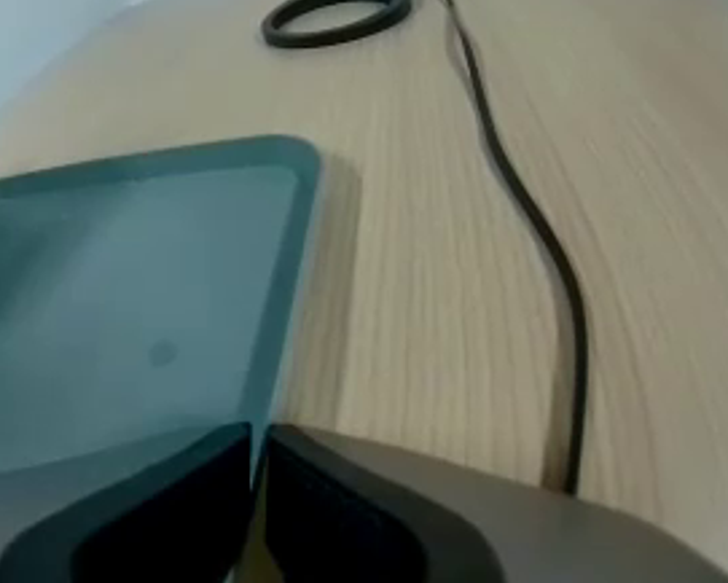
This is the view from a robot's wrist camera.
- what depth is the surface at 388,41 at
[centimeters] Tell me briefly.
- The surface at 388,41 is at a depth of 28.2 centimeters.
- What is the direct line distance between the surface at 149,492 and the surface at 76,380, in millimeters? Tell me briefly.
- distance from the surface at 149,492 to the surface at 76,380 is roughly 101 millimeters
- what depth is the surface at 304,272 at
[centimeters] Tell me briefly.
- Looking through the camera, the surface at 304,272 is about 15.6 centimeters away.
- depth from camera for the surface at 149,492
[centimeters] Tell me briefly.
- The camera is separated from the surface at 149,492 by 6.6 centimeters.
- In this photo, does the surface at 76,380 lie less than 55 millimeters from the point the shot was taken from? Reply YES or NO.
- NO
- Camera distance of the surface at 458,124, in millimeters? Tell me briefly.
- The estimated depth of the surface at 458,124 from the camera is 203 millimeters.
